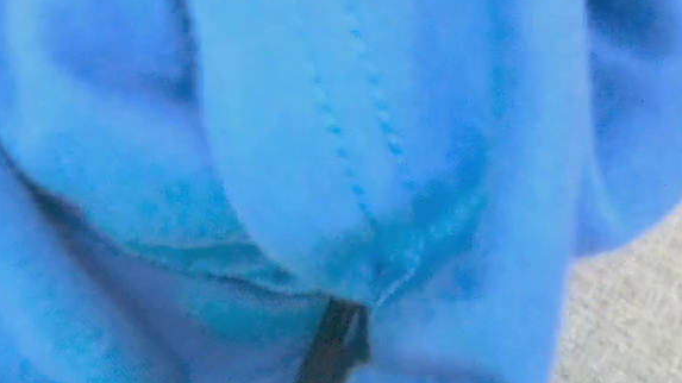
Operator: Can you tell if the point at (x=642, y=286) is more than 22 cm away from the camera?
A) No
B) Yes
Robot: A)
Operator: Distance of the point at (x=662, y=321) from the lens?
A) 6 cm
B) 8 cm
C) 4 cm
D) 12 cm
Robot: D)
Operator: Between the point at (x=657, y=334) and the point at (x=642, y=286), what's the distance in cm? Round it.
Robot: 1 cm.
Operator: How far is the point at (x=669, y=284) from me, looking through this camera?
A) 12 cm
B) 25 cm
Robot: A)
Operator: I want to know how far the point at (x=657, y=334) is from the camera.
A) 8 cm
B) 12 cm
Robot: B)
